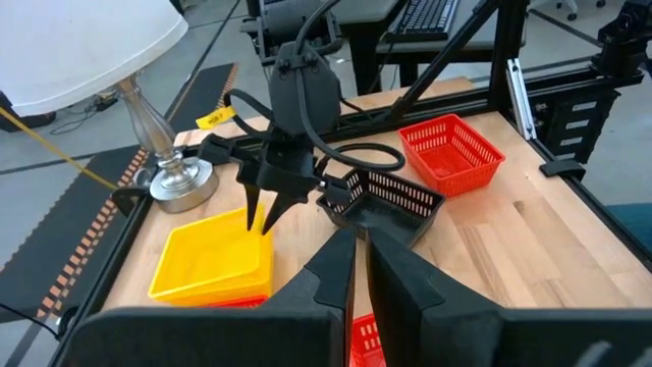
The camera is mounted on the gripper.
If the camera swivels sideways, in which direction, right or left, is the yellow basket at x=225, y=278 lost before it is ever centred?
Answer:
right
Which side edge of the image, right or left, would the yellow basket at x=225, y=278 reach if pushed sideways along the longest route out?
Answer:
right
